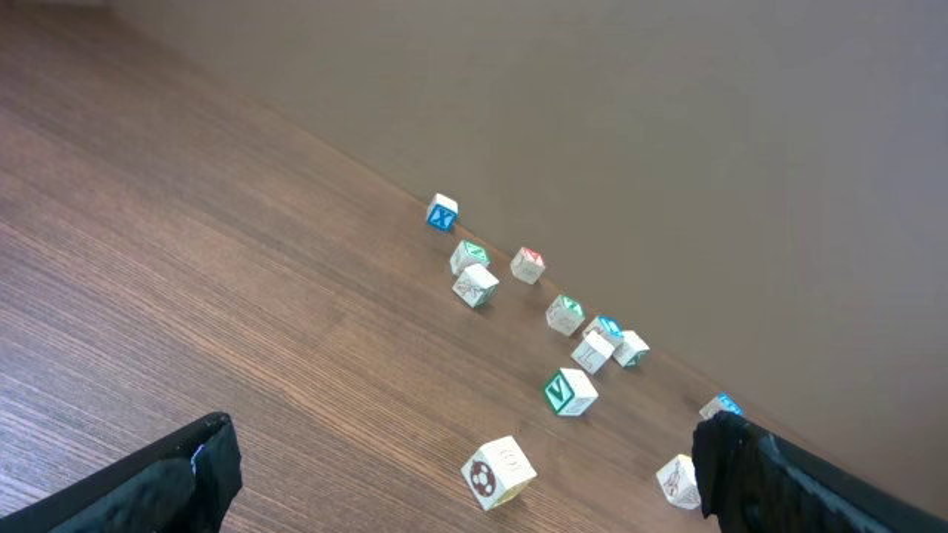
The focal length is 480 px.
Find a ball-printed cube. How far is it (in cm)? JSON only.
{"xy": [498, 473], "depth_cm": 29.2}
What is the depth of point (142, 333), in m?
0.268
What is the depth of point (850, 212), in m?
0.547
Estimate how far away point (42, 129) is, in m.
0.353
